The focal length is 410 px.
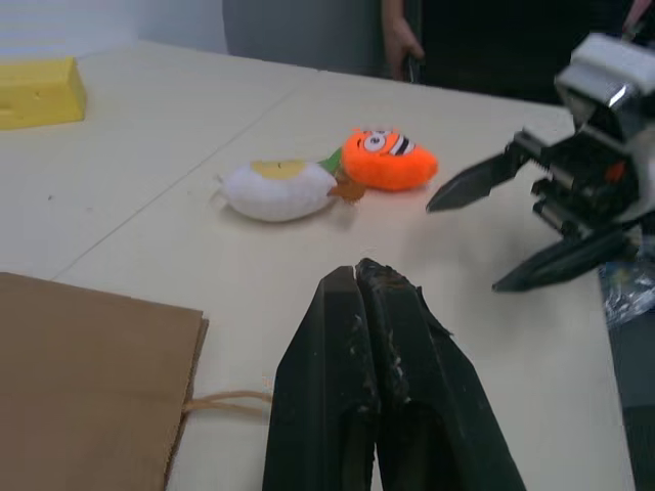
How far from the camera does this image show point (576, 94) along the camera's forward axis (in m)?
0.19

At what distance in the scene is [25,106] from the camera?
475 millimetres

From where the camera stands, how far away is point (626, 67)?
0.580ft

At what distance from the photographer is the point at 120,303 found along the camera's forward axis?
242 mm

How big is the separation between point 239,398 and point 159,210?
197mm

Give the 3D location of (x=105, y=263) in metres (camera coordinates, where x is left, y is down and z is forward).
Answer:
(0.160, 0.011, 0.294)

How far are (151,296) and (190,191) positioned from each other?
5.16 inches

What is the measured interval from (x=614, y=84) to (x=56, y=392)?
299mm

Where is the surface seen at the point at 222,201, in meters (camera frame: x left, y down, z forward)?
(0.091, -0.043, 0.363)

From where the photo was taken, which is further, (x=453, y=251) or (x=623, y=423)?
(x=453, y=251)

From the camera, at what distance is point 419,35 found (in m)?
0.91

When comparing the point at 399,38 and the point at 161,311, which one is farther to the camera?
the point at 399,38

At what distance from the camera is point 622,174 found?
210 mm

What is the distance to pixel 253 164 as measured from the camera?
0.34m

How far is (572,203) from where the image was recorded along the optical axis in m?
0.24

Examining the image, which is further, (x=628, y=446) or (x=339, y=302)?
(x=628, y=446)

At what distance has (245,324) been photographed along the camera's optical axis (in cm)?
26.1

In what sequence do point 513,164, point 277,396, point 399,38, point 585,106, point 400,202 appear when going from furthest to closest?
point 399,38, point 400,202, point 513,164, point 585,106, point 277,396

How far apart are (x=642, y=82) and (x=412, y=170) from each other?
20.6 centimetres

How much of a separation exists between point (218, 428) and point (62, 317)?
0.11 m

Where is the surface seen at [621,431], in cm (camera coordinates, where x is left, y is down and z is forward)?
(-17.1, 10.5, 22.7)

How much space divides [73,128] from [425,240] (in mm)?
423

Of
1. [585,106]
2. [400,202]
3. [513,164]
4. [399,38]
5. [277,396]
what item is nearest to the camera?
[277,396]
